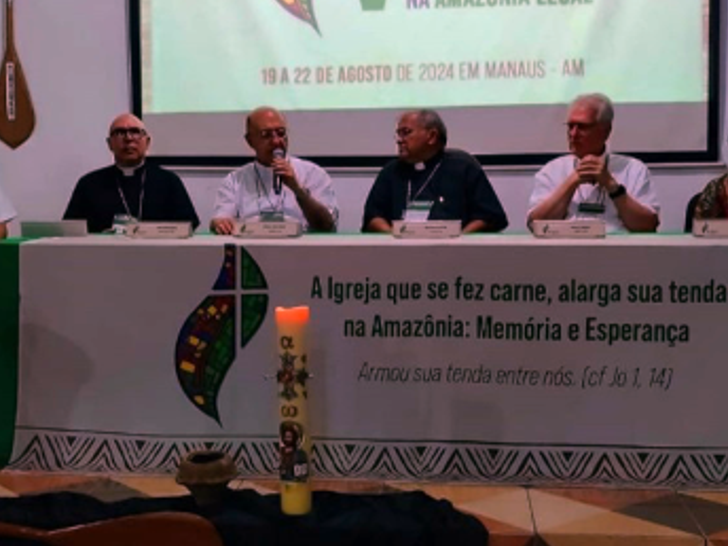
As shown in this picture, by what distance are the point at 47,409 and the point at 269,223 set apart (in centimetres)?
80

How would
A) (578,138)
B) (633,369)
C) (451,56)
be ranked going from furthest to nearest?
(451,56) > (578,138) > (633,369)

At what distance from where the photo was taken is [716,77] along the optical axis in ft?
14.3

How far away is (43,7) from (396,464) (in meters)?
3.05

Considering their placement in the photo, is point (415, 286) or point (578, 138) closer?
point (415, 286)

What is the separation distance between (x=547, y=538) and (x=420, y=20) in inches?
108

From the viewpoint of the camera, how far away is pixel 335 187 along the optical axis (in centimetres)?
464

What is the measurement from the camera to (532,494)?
262 cm

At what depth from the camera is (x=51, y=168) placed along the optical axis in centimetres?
473

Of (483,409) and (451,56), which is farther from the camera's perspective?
(451,56)

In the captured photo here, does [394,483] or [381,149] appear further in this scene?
[381,149]

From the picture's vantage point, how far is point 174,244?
2.74 m

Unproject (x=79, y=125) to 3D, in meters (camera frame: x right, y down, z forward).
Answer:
(-1.33, -0.69, 4.70)

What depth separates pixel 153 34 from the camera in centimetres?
461

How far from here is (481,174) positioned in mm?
3983

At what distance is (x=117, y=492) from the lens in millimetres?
2636

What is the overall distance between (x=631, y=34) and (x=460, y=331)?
2256 millimetres

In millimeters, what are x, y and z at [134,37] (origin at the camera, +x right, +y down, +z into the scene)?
(-1054, -1083, 4612)

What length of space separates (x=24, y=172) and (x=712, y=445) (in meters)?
3.36

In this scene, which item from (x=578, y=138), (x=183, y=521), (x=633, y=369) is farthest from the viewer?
(x=578, y=138)

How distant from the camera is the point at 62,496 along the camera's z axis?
8.20 ft

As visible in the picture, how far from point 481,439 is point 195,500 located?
762mm

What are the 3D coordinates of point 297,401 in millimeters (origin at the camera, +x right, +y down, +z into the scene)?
(-157, 297, 2389)
